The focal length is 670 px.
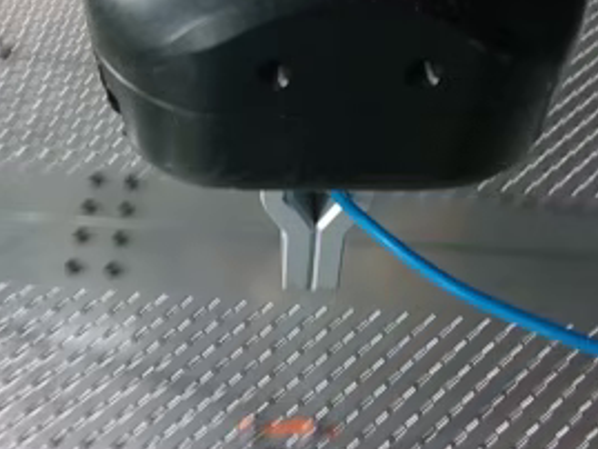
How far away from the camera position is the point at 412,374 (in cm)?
47.8

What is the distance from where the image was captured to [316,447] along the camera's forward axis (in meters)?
0.440

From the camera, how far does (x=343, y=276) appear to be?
1.720 ft

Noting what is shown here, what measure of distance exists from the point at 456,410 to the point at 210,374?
0.170 meters

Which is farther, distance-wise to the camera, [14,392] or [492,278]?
[492,278]

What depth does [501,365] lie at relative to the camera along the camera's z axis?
0.489 meters

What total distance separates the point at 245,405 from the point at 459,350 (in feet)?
0.521

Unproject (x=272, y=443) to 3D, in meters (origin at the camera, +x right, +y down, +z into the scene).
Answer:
(-0.017, 0.142, 0.438)

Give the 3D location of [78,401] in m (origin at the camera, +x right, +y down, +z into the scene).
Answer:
(-0.148, 0.119, 0.445)

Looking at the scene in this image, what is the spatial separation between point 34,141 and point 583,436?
48.9 cm

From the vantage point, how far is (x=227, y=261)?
0.524 meters

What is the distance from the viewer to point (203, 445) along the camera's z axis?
1.427ft

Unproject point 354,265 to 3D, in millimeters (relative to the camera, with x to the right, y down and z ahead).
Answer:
(43, 32, 532)

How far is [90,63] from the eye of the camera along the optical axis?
0.653 metres

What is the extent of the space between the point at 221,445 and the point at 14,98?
382 millimetres

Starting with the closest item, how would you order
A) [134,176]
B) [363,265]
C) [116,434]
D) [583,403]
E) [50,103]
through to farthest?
[116,434]
[583,403]
[363,265]
[134,176]
[50,103]

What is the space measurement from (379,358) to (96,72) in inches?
15.21

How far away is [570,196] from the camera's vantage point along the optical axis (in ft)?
1.947

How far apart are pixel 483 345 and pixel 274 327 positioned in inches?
5.95

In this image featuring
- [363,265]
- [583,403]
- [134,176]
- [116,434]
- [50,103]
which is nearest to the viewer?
[116,434]

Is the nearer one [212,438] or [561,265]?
[212,438]

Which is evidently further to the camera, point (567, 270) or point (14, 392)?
point (567, 270)

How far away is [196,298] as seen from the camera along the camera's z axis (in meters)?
0.501
